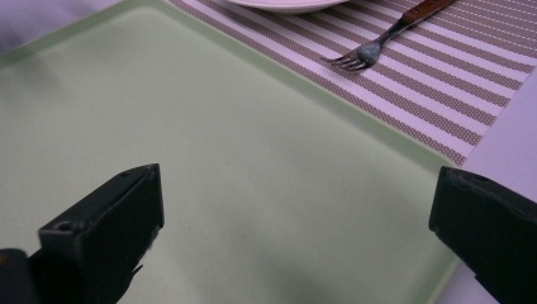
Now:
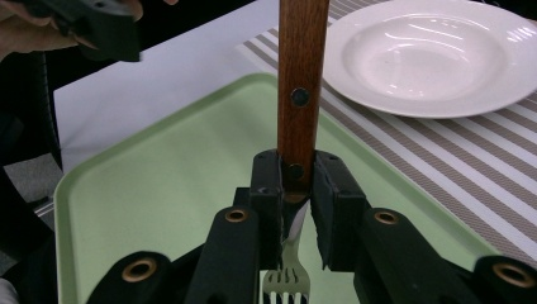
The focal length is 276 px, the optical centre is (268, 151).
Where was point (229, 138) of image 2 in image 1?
[109, 61]
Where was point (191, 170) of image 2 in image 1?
[62, 95]
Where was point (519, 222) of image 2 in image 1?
[385, 93]
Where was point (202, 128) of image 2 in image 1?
[76, 56]
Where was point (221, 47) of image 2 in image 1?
out of view
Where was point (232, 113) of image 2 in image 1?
[113, 38]
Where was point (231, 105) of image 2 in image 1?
[112, 32]
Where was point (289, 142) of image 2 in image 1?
moved
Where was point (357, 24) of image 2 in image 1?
out of view
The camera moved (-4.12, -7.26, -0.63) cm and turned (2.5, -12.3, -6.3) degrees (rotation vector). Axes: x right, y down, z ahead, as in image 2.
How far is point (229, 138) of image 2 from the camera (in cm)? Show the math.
Same point in image 1: (109, 61)
Lens distortion: small
With the camera's turn undone = (109, 61) rotated by (-2.5, 12.3, 6.3) degrees = (190, 69)
Parallax in y = 69 - 138 = -69 px
Pixels from centre = 69 - 151 = -82 px
Depth = (focal length · move down - pixels from centre · move ahead) / parallax = (276 · (-7.26) - (-82) · (-0.63)) / (-69) = (-2003.76 - 51.66) / (-69) = -2055.42 / (-69) = 29.8 cm
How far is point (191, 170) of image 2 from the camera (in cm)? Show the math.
Same point in image 1: (62, 95)
Lens distortion: small
With the camera's turn undone = (62, 95) rotated by (-2.5, 12.3, 6.3) degrees = (149, 97)
Parallax in y = 97 - 170 = -73 px
Pixels from centre = 97 - 151 = -54 px
Depth = (focal length · move down - pixels from centre · move ahead) / parallax = (276 · (-7.26) - (-54) · (-0.63)) / (-73) = (-2003.76 - 34.02) / (-73) = -2037.78 / (-73) = 27.9 cm
